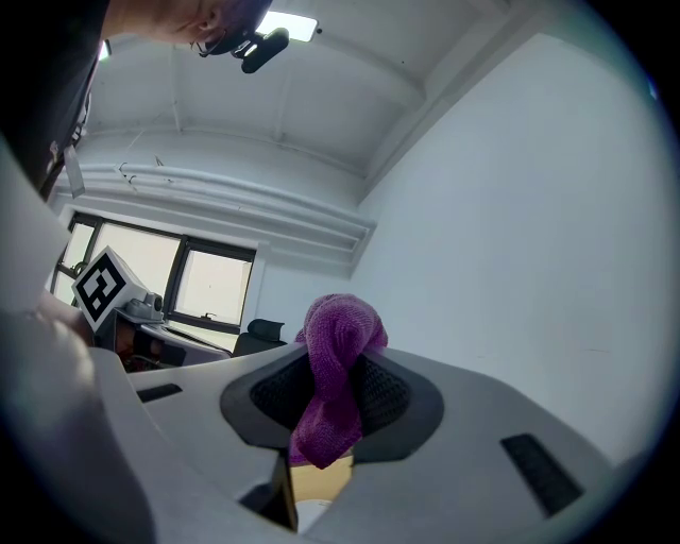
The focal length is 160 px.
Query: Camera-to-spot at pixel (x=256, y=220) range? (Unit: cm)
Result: 154.3
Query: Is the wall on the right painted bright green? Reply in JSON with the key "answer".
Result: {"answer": "no"}
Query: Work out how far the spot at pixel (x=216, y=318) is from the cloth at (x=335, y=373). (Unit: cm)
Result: 199.5
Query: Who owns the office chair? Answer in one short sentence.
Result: I can't tell from the photo who owns the chair.
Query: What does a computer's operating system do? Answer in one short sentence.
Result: It manages the computer's hardware and lets programs run.
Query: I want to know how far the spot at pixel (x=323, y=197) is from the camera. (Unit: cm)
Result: 185.0
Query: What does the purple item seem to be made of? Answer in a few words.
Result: Soft, textured fabric
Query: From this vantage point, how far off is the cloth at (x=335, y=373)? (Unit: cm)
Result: 9.1
